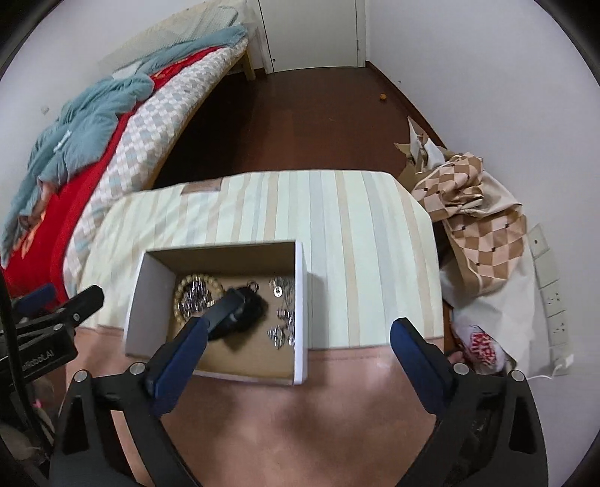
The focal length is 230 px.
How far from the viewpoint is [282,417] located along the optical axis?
0.632 feet

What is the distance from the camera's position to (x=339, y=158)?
98.8cm

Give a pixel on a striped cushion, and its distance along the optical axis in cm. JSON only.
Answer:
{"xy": [356, 232], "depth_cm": 27.6}

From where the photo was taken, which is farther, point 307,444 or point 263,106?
point 263,106

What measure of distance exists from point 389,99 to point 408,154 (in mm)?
955

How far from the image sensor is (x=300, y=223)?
29.3 cm

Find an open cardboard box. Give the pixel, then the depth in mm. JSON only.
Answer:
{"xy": [302, 292], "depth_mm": 182}

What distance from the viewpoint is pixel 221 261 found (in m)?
0.238

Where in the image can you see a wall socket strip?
(551, 292)

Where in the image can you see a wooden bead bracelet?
[180, 287]

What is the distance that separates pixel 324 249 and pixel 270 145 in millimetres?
996

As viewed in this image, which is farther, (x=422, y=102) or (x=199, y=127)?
(x=199, y=127)

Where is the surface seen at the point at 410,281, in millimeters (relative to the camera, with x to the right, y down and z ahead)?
(128, 31, 241)

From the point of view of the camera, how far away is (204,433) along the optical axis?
0.186 metres

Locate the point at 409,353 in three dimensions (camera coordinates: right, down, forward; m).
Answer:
(0.047, 0.042, 0.083)

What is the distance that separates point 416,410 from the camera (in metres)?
0.177

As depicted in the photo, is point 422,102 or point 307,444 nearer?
point 307,444

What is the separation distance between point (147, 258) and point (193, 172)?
1.013m

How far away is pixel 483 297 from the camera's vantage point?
1.542ft

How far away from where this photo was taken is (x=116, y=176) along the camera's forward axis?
40.8cm

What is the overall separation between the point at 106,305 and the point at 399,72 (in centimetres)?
179.8
